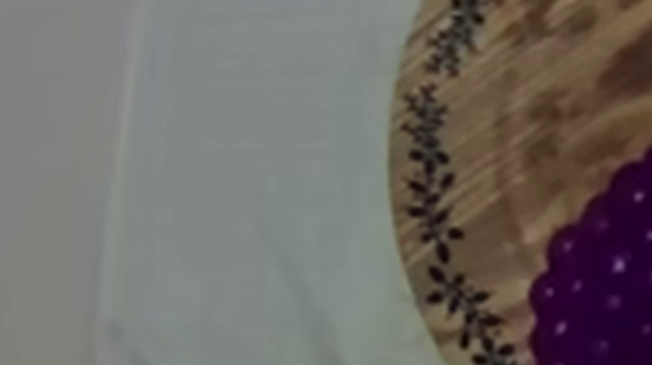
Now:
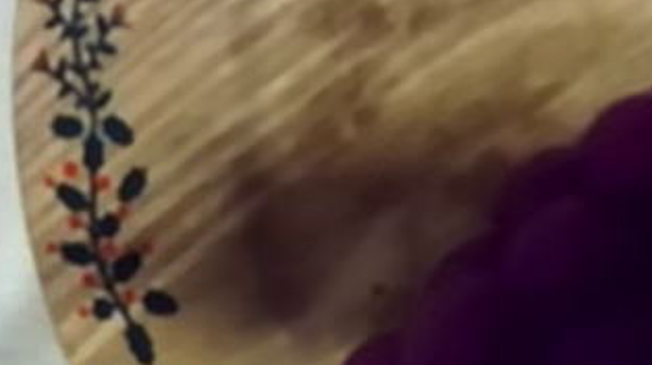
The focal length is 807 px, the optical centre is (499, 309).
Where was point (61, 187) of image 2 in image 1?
[411, 182]
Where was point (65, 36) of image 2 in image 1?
[417, 115]
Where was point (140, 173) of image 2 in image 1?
[451, 175]
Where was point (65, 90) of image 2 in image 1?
[417, 139]
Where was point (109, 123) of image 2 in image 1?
[438, 154]
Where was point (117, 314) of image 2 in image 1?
[433, 239]
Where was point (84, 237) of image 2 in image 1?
[420, 204]
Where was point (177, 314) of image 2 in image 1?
[463, 238]
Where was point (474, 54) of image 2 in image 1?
[595, 127]
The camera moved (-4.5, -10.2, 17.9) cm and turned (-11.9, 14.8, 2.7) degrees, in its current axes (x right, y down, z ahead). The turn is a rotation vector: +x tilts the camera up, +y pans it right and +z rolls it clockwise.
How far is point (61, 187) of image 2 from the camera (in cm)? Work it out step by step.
In image 1: (411, 182)
Lens distortion: too large to triangulate
Estimated depth ~ 14.6 cm
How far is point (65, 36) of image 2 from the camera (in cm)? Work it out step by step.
In image 1: (417, 115)
Lens distortion: too large to triangulate
Estimated depth ~ 13.8 cm
